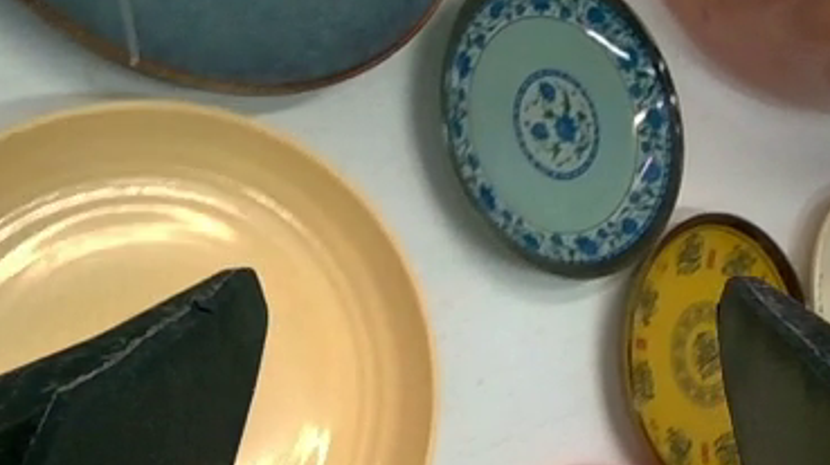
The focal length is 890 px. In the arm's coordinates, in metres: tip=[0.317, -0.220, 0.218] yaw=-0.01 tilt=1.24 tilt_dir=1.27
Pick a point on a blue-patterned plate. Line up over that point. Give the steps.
Blue-patterned plate: at (558, 95)
Where the gripper would land: (140, 353)
Offset right in the image ≈ 0.180 m
Offset up in the image ≈ 0.132 m
Image right, in the arm's axes = (cos(yaw), sin(yaw)) = (cos(-0.01), sin(-0.01)) = (1.000, -0.010)
Image up, in the arm's axes = (-sin(yaw), cos(yaw)) = (0.010, 1.000)
Move = offset right · image right + offset up · image up = 0.180 · (1.000, -0.010) + 0.132 · (0.010, 1.000) = (0.181, 0.130) m
New position = tip + move = (0.317, -0.220) + (0.181, 0.130) = (0.498, -0.090) m
Distance to move = √(0.181² + 0.130²) = 0.223 m
Lined up to begin with (within 0.02 m)? 0.223 ≥ 0.02, so no
